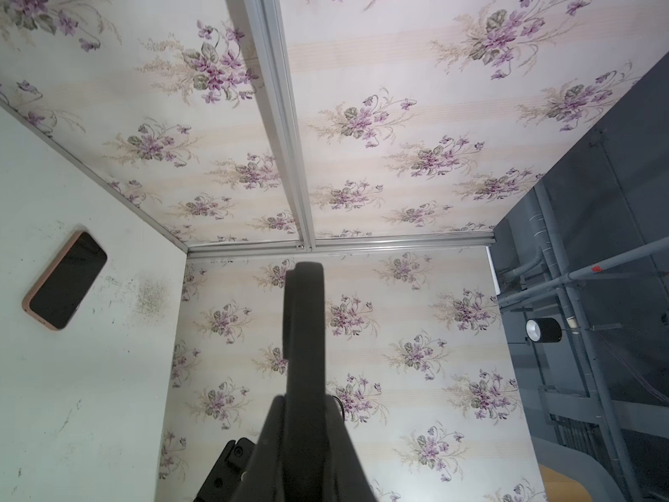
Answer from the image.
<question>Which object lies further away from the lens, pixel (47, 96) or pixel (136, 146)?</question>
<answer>pixel (136, 146)</answer>
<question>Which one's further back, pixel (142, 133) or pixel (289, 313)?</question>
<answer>pixel (142, 133)</answer>
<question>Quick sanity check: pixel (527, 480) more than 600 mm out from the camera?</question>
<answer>yep</answer>
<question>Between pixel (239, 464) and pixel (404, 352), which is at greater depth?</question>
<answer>pixel (404, 352)</answer>
